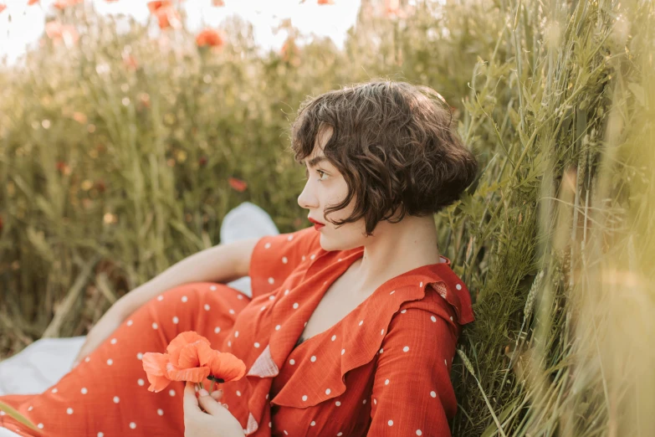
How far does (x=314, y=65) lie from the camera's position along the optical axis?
2260 millimetres

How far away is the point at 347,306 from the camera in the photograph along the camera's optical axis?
43.2 inches

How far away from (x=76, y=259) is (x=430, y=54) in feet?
5.06

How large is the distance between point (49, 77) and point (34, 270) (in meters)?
0.78

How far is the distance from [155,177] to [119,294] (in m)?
0.59

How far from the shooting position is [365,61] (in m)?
2.00

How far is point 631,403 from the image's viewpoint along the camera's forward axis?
2.37 ft

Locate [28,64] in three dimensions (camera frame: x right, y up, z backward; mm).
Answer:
(-1236, 639, -2396)

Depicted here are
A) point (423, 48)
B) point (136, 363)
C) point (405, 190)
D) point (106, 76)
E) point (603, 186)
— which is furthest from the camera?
point (106, 76)

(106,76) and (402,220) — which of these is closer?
(402,220)

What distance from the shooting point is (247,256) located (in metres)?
1.42

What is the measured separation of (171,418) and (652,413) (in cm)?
95

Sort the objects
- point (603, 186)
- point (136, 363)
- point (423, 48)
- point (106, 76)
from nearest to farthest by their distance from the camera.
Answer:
point (603, 186)
point (136, 363)
point (423, 48)
point (106, 76)

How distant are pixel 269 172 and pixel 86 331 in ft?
3.19

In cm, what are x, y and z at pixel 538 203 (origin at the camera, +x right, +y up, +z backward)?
(33, 2, -92)

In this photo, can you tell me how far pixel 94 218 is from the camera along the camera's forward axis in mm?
2305

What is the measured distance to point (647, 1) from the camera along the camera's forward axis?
2.68 feet

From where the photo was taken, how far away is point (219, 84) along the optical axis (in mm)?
2248

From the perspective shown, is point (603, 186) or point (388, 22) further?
point (388, 22)

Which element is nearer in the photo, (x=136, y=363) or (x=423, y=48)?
(x=136, y=363)

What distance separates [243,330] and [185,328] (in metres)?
0.20

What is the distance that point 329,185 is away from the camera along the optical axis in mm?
1013

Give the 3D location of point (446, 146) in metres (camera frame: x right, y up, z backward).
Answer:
(0.21, 0.13, -1.04)
